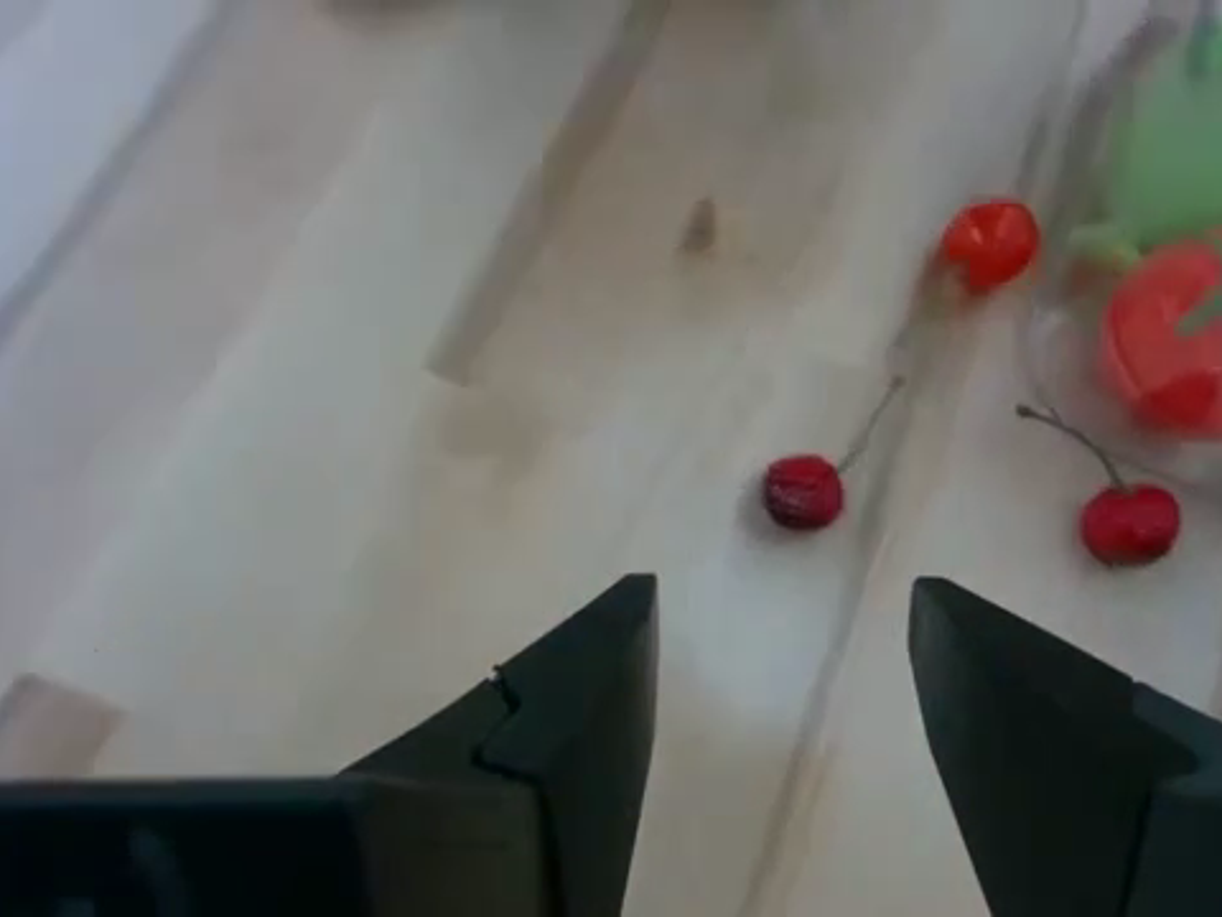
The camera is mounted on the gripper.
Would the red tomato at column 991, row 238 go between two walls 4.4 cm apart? yes
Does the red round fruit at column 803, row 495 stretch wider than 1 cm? yes
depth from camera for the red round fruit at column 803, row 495 19.5 cm
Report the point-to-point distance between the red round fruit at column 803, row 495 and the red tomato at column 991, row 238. 8.9 cm
